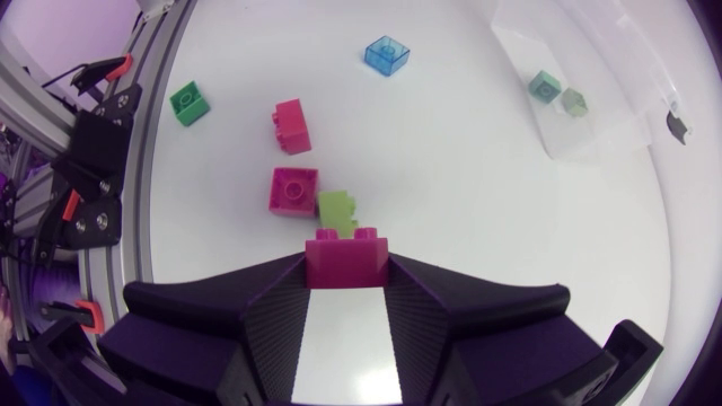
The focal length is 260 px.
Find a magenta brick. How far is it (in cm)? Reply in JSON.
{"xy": [346, 263], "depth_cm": 9.2}
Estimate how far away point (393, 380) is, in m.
0.155
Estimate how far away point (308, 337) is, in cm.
16.4
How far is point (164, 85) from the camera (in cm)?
22.2
